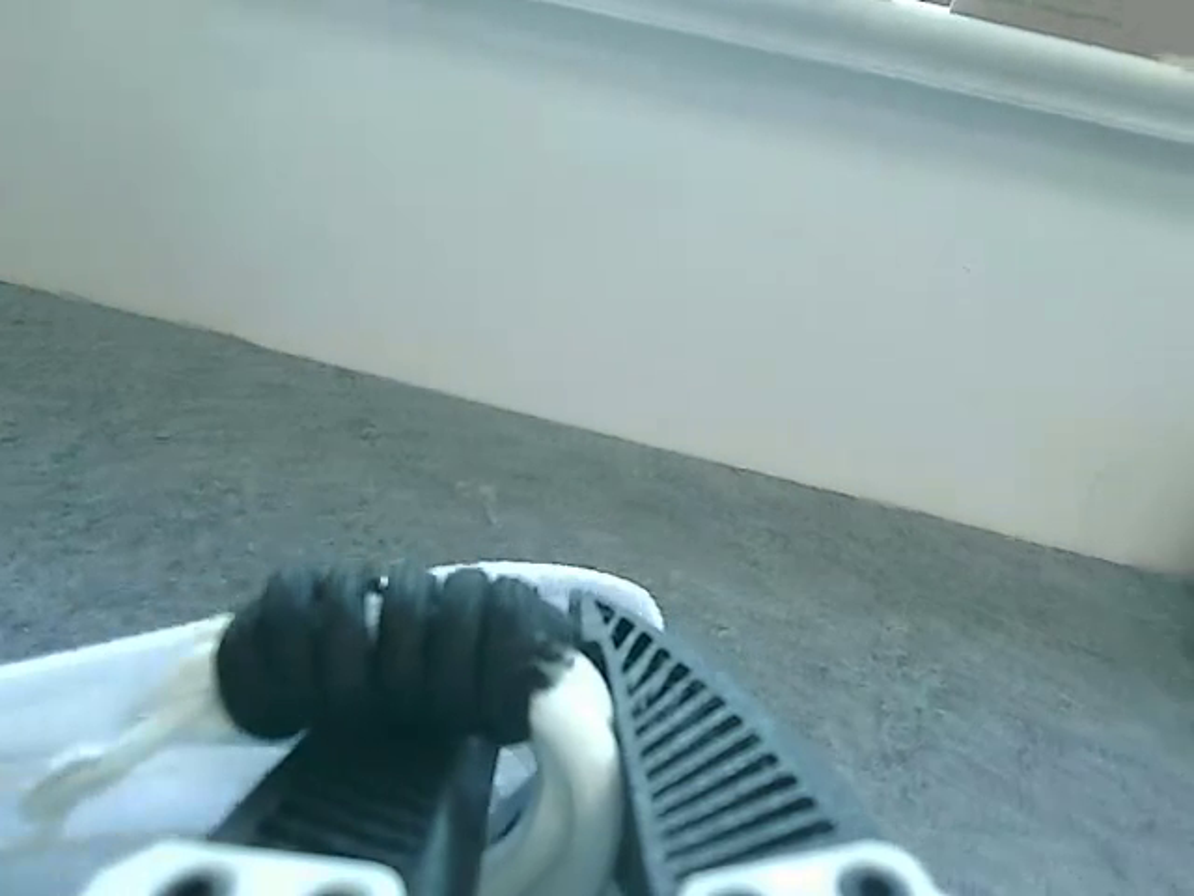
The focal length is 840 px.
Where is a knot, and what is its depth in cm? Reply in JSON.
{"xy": [394, 650], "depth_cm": 10.0}
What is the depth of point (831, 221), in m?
0.470
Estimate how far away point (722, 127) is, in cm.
45.1
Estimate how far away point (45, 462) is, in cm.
43.5
